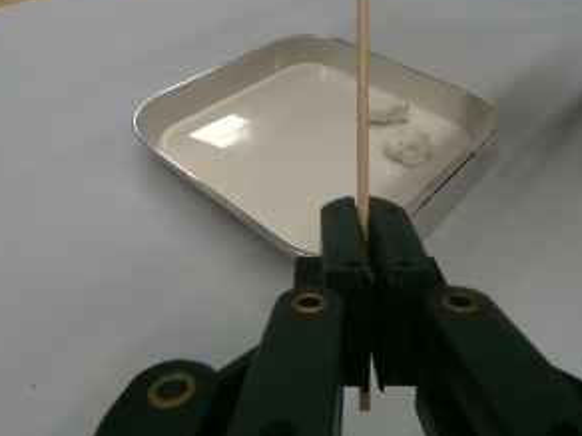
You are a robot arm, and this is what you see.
Q1. Along the viewing direction, how far away is pixel (x=274, y=60)? (in mm) Return JSON.
A1. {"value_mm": 280}

Q2. Where along the depth axis is pixel (x=489, y=327), counting from the camera? (in mm) Return JSON.
A2. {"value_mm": 62}

Q3. Estimate the camera's range to pixel (x=228, y=212). (in mm) Return JSON.
A3. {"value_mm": 194}

Q4. Which one is farther, camera-wise: pixel (x=62, y=407) or pixel (x=70, y=221)? Return JSON.
A4. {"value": "pixel (x=70, y=221)"}

Q5. Give me the depth of pixel (x=50, y=403). (in mm) Return JSON.
A5. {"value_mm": 144}

